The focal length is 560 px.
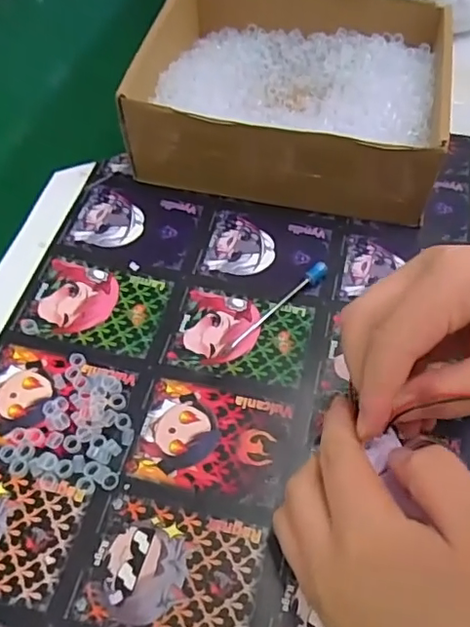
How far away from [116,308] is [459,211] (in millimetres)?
247

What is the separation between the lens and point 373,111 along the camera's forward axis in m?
0.391

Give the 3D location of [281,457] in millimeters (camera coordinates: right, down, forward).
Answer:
(25, 77, 300)

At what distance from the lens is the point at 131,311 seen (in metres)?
0.354

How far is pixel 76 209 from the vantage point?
0.392 metres

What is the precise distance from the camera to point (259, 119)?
16.74 inches

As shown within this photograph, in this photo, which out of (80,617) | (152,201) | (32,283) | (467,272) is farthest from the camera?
(152,201)

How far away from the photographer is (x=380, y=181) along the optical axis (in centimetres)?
35.6

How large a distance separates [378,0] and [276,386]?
307mm

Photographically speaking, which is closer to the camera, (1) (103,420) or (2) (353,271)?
(1) (103,420)

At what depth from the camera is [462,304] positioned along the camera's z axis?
215mm

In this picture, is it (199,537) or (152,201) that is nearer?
(199,537)

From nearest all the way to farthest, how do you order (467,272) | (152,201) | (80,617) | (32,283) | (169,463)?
1. (467,272)
2. (80,617)
3. (169,463)
4. (32,283)
5. (152,201)

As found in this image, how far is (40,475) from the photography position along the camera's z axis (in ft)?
0.981

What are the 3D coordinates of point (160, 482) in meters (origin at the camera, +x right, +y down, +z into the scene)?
(-0.038, 0.087, 0.297)

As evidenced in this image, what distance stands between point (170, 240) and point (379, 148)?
0.489 feet

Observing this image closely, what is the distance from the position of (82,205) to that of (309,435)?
221 mm

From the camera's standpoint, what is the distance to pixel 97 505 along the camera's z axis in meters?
0.291

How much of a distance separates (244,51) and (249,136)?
0.485ft

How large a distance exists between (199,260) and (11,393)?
13.7 centimetres

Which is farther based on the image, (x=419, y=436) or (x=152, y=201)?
(x=152, y=201)

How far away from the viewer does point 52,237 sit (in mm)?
379

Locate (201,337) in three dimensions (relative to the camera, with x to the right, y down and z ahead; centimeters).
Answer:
(-2.0, 1.4, 34.1)
